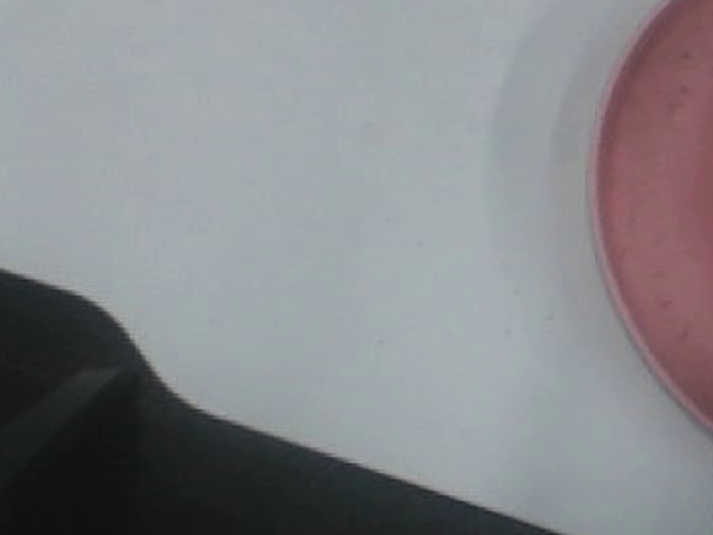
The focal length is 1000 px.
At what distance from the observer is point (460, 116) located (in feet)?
1.214

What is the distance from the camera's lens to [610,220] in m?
0.353

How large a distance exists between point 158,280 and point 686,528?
0.203 m

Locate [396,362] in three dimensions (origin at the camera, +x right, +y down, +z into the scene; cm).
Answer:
(1.4, 3.3, 35.7)

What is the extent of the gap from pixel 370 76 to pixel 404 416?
126 mm

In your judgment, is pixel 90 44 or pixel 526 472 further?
pixel 90 44

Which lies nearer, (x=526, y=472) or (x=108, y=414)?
(x=108, y=414)

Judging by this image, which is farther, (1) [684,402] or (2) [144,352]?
(2) [144,352]

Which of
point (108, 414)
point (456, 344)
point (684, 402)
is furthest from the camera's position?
point (456, 344)

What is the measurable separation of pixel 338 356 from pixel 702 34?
17.9 centimetres

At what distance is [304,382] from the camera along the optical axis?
35.8 cm

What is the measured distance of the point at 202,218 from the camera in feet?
1.213

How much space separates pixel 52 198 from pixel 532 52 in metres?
0.186

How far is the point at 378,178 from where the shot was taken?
1.208ft

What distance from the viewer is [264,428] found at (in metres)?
0.357

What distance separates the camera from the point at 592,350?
0.354 meters

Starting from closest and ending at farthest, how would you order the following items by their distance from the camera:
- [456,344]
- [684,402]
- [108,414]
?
[108,414], [684,402], [456,344]

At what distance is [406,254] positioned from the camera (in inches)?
14.30

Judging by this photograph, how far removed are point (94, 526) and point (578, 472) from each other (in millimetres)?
265

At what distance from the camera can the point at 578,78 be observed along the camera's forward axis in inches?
14.56

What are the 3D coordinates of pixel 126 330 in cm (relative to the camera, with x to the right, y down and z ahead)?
(-8.1, 2.2, 36.6)

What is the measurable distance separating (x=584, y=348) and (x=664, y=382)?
0.115ft

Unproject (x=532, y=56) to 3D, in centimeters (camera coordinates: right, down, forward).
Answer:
(6.7, -8.0, 37.2)
